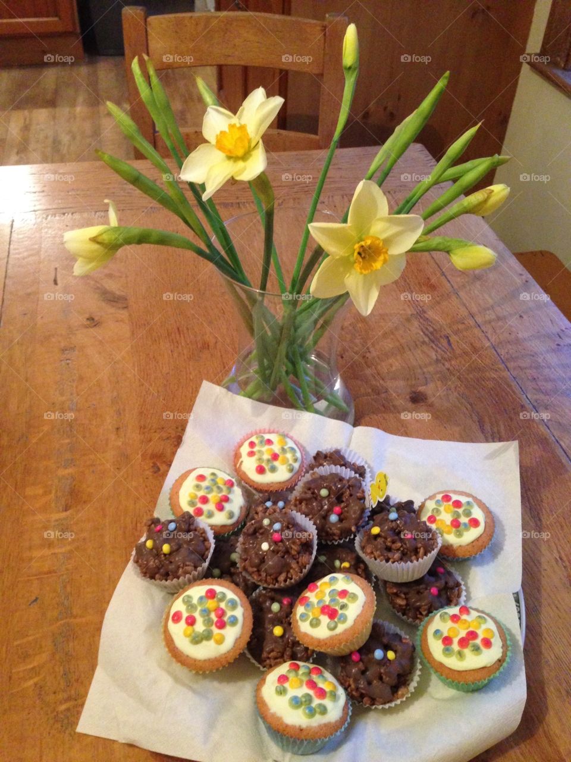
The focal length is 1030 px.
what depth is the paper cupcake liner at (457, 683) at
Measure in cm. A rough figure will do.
70
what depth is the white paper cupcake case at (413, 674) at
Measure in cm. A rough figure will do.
72
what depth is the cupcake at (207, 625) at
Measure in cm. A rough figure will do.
72
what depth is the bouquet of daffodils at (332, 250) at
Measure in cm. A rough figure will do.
66
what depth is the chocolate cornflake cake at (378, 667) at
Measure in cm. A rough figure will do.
71
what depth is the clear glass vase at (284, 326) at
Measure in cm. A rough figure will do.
77
